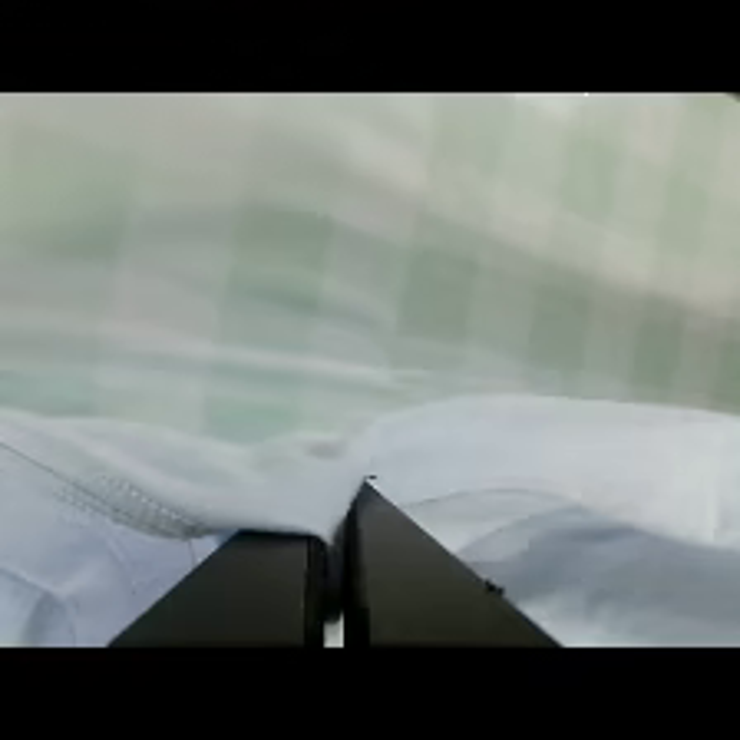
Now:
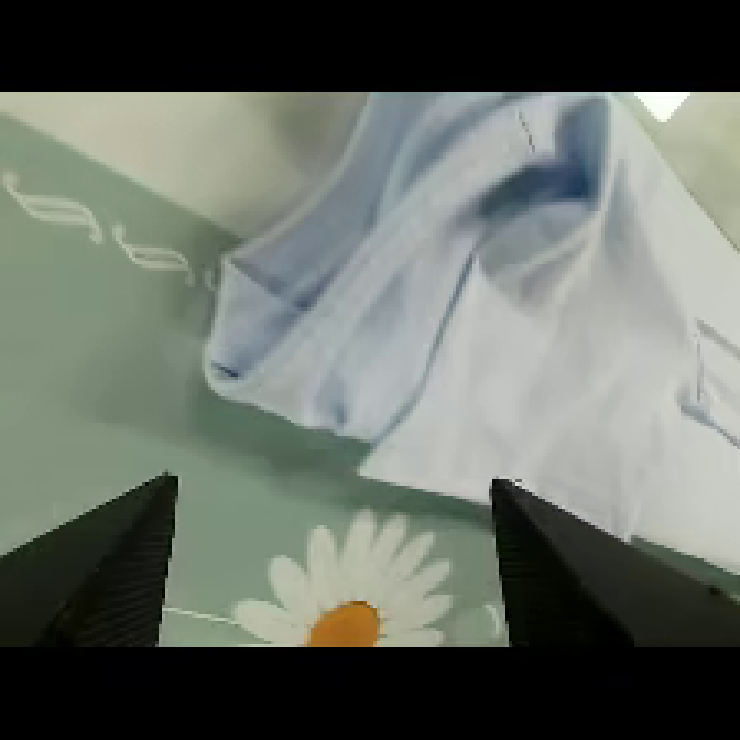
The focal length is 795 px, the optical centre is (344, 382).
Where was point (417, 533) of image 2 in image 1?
out of view
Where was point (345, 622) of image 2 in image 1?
out of view
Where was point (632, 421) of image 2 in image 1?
out of view
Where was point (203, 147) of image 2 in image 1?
out of view
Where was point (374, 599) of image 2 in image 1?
out of view
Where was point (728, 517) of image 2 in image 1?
out of view
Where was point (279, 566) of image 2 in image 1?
out of view
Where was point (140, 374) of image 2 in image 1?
out of view
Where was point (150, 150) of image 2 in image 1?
out of view
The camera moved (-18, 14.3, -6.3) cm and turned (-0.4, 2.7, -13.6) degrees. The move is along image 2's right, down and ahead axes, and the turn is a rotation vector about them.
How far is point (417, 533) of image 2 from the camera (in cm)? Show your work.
In image 1: out of view, so can't triangulate
Depth ≈ 34.8 cm
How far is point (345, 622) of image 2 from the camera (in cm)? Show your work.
In image 1: out of view, so can't triangulate
Depth ≈ 33.5 cm
